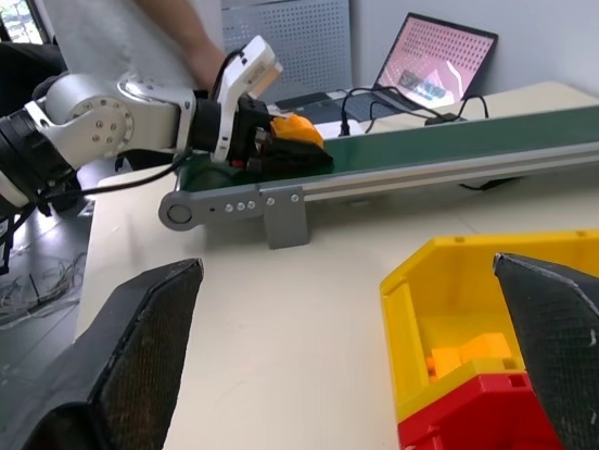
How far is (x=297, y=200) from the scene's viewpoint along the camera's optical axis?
41.9 centimetres

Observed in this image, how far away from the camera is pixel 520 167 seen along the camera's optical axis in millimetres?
429

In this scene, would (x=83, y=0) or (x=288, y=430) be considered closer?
(x=288, y=430)

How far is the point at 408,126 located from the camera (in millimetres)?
689

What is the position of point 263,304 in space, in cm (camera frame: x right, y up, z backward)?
(-3.3, -7.2, -38.5)

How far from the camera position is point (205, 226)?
49.1 cm

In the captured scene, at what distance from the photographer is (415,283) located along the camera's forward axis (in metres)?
0.330

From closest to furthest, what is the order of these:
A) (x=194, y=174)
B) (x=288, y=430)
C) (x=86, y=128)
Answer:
(x=288, y=430), (x=86, y=128), (x=194, y=174)

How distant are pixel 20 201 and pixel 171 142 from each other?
5.24 inches

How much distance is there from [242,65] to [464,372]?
0.304 meters

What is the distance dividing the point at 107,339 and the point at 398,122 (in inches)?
27.60

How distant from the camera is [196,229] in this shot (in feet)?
1.605

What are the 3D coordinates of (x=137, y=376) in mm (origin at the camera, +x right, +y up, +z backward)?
(-25, -24, -66)

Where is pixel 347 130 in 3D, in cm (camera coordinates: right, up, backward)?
(6.8, 13.2, -60.1)

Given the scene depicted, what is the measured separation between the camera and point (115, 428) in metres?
0.060

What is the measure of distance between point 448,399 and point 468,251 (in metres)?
0.123

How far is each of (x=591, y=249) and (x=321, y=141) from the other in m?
0.254

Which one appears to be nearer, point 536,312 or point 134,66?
point 536,312

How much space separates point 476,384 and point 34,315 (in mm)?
1660

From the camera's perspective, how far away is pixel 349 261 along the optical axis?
420 mm

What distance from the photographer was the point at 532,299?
87 mm

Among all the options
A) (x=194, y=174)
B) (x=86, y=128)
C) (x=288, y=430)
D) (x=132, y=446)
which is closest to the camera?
(x=132, y=446)

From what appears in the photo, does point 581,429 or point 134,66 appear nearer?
point 581,429
